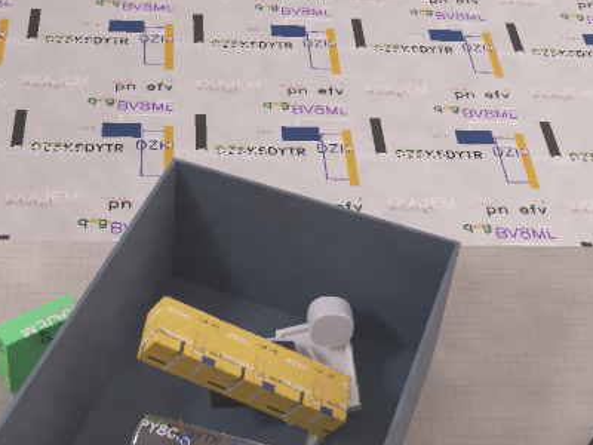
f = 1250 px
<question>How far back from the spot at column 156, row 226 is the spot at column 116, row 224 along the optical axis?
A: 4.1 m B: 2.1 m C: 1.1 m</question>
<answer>C</answer>
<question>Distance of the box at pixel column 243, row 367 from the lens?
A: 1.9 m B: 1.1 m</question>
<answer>B</answer>
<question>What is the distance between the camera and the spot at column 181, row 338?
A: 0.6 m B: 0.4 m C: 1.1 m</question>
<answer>C</answer>
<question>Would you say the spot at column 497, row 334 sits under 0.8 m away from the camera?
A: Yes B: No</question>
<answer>B</answer>
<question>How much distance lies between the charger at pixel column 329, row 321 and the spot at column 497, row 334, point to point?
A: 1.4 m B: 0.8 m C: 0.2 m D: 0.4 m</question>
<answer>C</answer>
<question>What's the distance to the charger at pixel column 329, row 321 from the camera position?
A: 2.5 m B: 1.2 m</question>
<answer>B</answer>
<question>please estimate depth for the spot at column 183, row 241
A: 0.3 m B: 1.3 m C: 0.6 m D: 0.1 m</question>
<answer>B</answer>
